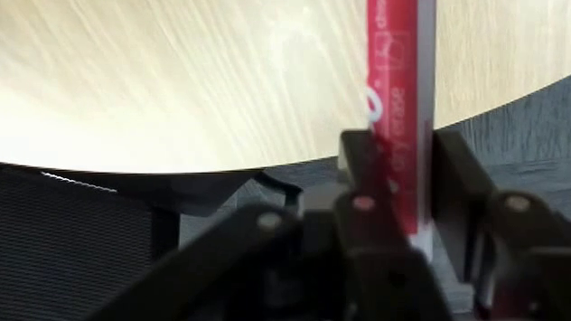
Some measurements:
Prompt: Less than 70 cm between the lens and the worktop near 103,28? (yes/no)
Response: yes

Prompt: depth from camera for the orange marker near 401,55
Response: It's 15.1 cm away.

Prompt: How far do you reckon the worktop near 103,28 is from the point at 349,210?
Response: ~34.8 cm

